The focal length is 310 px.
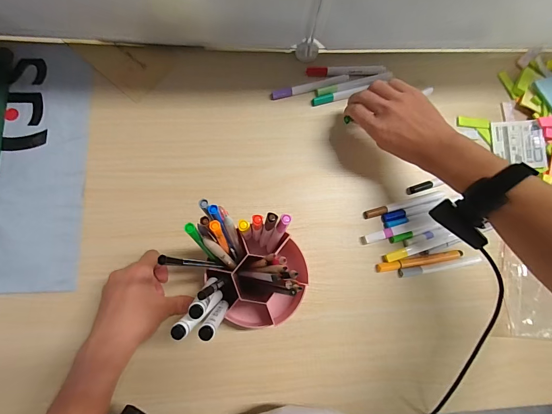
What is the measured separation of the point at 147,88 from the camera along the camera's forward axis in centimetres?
48.4

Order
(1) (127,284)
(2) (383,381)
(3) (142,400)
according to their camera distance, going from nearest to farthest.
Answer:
(1) (127,284)
(3) (142,400)
(2) (383,381)

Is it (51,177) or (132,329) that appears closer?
(132,329)

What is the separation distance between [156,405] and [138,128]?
390mm

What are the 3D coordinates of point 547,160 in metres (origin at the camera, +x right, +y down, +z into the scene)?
(0.425, -0.073, 0.501)

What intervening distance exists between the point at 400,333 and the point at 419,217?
0.561 ft

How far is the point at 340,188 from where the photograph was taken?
47.5 cm

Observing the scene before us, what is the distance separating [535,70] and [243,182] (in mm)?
526

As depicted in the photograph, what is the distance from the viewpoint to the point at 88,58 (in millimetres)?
472

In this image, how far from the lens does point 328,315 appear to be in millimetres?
450

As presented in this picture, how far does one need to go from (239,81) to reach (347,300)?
382 millimetres

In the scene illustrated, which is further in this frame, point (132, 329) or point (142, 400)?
point (142, 400)

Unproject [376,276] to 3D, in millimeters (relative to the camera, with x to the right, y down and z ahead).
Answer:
(147, 103, 464)

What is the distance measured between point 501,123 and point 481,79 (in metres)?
0.095

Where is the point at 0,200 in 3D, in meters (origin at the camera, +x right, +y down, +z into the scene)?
(-0.395, -0.010, 0.437)

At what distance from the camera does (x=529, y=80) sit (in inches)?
20.69

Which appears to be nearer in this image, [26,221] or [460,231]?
[460,231]

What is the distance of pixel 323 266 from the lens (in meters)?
0.460

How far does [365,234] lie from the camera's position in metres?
0.469

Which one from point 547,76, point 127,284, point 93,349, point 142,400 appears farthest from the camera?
point 547,76

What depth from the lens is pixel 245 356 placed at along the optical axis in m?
0.438

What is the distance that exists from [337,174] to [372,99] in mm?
120

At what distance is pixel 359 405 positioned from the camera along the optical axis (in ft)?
1.413
